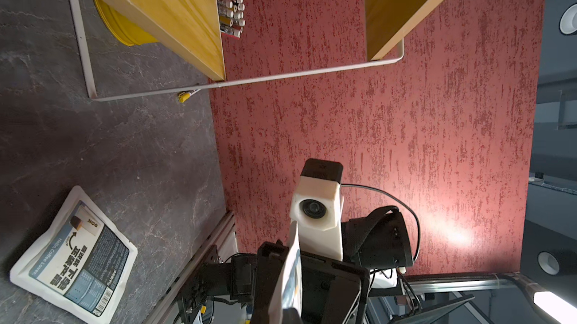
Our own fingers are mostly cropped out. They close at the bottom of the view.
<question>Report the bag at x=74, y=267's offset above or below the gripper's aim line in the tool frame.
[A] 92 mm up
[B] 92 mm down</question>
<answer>B</answer>
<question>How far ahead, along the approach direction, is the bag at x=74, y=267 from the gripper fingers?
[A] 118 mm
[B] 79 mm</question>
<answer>A</answer>
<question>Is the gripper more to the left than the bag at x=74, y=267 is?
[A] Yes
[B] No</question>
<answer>B</answer>
